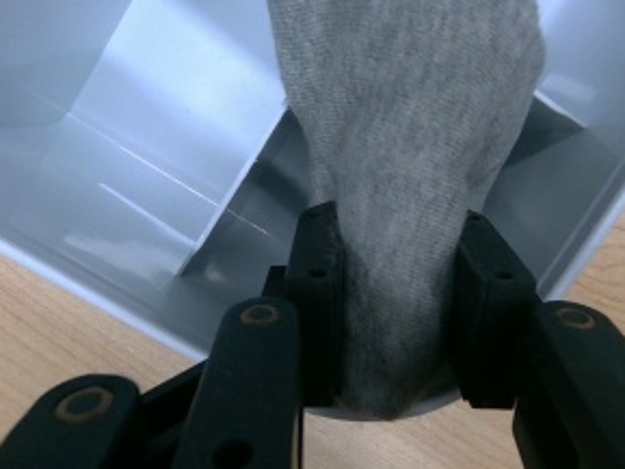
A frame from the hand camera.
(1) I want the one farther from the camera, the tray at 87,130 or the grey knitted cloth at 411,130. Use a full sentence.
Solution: Comparing the grey knitted cloth at 411,130 and the tray at 87,130, the more distant object is the tray.
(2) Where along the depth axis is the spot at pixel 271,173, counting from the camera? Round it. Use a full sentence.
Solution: The camera is separated from the spot at pixel 271,173 by 15 centimetres.
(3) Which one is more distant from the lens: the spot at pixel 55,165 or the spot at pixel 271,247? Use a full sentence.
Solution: Of the spot at pixel 55,165 and the spot at pixel 271,247, the more remote from the camera is the spot at pixel 271,247.
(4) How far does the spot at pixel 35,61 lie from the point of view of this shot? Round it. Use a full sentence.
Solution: The camera sees the spot at pixel 35,61 at a depth of 12 centimetres.
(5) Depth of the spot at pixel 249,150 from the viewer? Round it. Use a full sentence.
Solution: The spot at pixel 249,150 appears at a camera distance of 15 centimetres.
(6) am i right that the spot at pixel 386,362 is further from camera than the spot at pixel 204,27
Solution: No.
